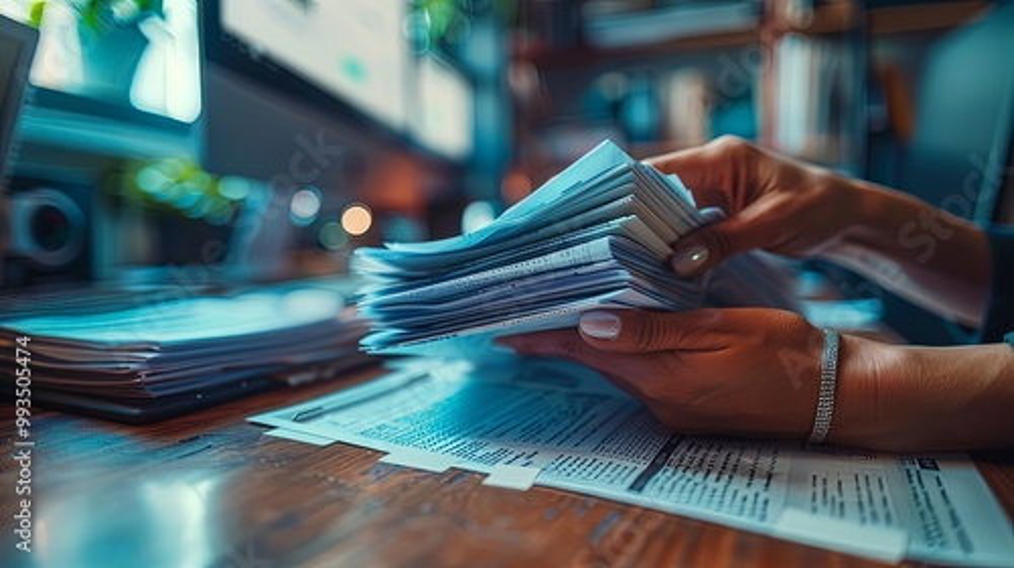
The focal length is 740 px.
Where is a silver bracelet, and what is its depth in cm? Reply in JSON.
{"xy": [826, 388], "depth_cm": 37.4}
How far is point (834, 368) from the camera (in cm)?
37.8
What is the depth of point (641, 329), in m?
0.39
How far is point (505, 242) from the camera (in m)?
0.40
